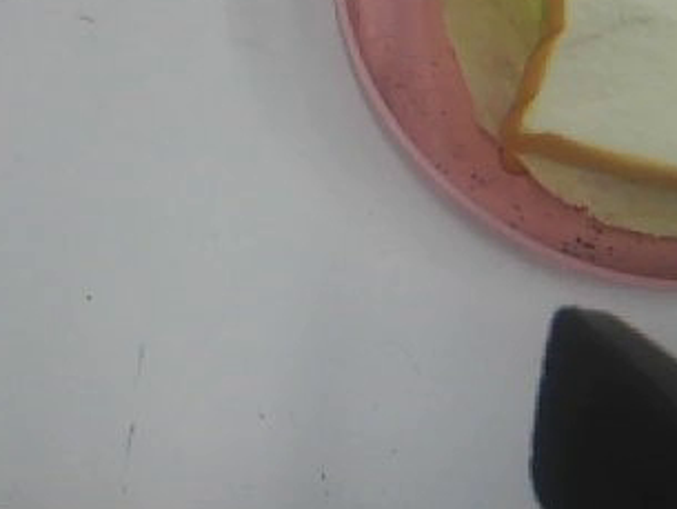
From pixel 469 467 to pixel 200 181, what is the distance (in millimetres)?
125

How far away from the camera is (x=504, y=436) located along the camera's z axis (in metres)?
0.375

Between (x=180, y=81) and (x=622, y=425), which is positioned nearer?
(x=622, y=425)

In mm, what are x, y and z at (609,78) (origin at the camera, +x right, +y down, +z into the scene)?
(83, -54, 349)

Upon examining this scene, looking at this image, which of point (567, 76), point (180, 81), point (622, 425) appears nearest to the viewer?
point (622, 425)

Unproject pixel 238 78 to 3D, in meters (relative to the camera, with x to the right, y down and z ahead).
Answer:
(-0.034, -0.061, 0.382)

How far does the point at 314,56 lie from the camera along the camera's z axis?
389mm

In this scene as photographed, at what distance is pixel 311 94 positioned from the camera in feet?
1.266

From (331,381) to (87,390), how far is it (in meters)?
0.078

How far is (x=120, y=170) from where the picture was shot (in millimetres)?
369

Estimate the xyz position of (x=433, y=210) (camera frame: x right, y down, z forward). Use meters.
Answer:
(0.032, -0.015, 0.386)

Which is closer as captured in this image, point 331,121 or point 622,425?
point 622,425

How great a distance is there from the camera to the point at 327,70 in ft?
1.275

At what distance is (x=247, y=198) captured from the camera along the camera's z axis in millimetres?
375

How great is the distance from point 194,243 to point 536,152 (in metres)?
0.115

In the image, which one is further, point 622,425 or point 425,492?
point 425,492

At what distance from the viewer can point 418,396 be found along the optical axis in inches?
14.68

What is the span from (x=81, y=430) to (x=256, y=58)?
0.138 metres

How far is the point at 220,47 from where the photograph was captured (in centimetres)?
38.4

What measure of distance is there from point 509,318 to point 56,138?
0.163m

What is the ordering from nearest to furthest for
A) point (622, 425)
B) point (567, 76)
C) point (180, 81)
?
1. point (622, 425)
2. point (567, 76)
3. point (180, 81)

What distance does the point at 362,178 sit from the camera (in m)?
0.383

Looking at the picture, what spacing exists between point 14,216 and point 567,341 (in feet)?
0.904
